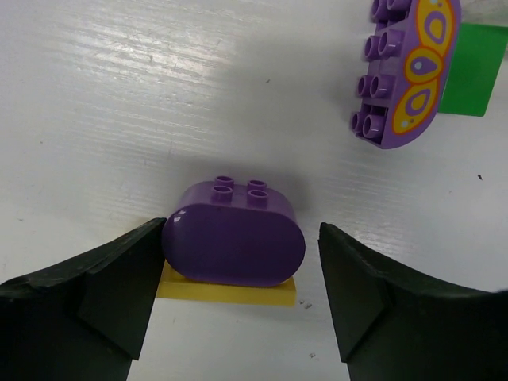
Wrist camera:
Going left to right through the image, is the purple oval lego located at (244, 241) the first of the green lego brick located at (480, 48) and the purple oval lego located at (244, 241) you would count?
A: yes
B: no
Answer: A
Suppose the wrist-camera picture is spun 180 degrees. Of the purple oval lego located at (244, 241) or the green lego brick located at (480, 48), which ends up closer to the image's bottom?
A: the purple oval lego
B: the green lego brick
Answer: B
Counting items across the picture from one side, which side, right or left, should you count from for the green lego brick located at (480, 48) to be counted before the yellow lego located at (175, 286)?
A: left
B: right
Answer: B
